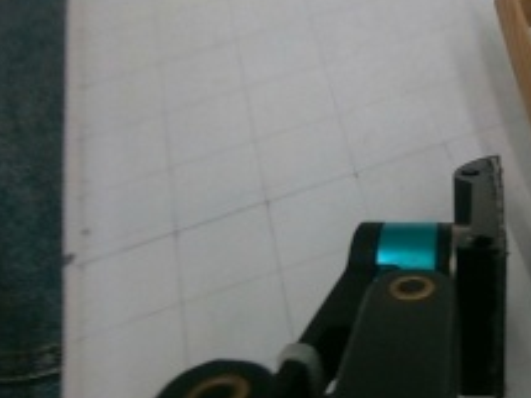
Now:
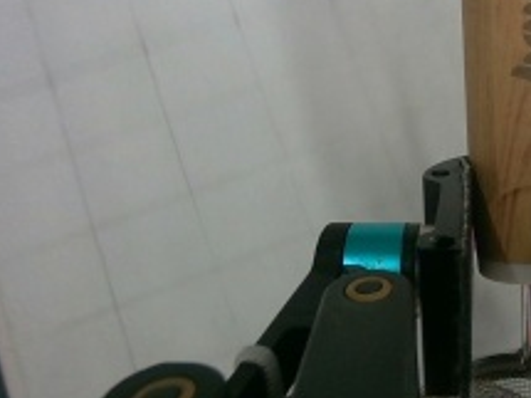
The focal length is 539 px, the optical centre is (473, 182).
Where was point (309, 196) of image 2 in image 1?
hidden
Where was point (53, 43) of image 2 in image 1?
[184, 198]
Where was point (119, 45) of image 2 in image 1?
[244, 199]
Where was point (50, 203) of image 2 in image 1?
[151, 359]
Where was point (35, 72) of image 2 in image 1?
[163, 225]
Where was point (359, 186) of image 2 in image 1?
hidden
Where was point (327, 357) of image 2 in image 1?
on the gripper
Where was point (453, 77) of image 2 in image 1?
out of view
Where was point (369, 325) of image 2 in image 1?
on the gripper
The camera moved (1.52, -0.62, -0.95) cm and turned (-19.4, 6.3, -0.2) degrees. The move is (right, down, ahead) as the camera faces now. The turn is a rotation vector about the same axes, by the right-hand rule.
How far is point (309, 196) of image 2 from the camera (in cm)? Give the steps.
Same point in image 1: hidden, so can't triangulate
Depth by eye: about 13.0 cm
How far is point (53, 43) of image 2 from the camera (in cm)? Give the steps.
Same point in image 1: (184, 198)
Lens distortion: too large to triangulate
Depth by eye: about 13.2 cm
